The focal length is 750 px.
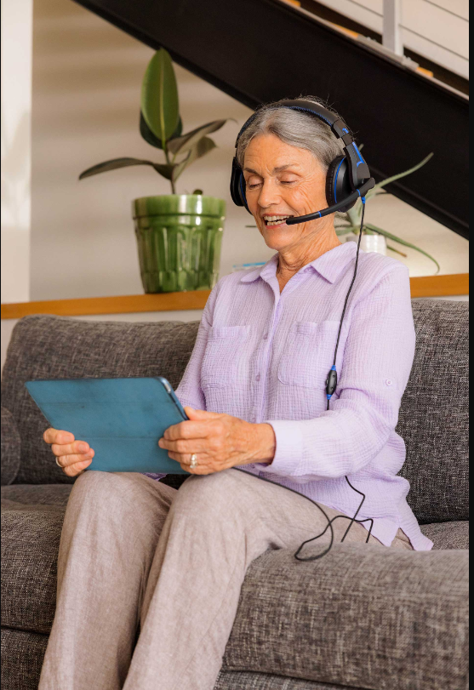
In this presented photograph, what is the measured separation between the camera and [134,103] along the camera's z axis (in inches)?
126

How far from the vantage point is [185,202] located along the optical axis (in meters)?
2.26

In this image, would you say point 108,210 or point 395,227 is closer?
point 395,227

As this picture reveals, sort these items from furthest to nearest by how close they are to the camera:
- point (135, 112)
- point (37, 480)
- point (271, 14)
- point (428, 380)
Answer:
point (135, 112) → point (271, 14) → point (37, 480) → point (428, 380)

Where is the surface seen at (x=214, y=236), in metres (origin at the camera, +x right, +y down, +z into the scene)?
(-0.07, -0.34, 2.36)

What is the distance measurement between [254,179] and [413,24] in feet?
4.70

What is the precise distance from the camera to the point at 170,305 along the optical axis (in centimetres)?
230

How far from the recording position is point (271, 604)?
0.95 m

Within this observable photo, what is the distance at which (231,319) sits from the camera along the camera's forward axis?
55.4 inches

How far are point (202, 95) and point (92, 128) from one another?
0.56 metres

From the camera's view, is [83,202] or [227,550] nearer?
[227,550]

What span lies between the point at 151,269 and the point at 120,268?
2.96 ft

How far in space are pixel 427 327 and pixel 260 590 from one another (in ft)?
2.30

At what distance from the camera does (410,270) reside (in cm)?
260

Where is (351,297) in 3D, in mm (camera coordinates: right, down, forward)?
(189, -78, 1234)

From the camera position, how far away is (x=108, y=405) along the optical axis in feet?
3.31

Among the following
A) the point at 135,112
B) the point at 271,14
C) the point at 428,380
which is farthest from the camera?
the point at 135,112

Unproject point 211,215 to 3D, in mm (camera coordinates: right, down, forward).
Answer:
(-79, -401, 2330)

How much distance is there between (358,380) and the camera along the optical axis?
1.12 metres

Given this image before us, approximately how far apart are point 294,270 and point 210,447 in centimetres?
52

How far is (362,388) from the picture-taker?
3.65 feet

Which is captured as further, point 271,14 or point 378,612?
point 271,14

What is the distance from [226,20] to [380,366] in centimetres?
172
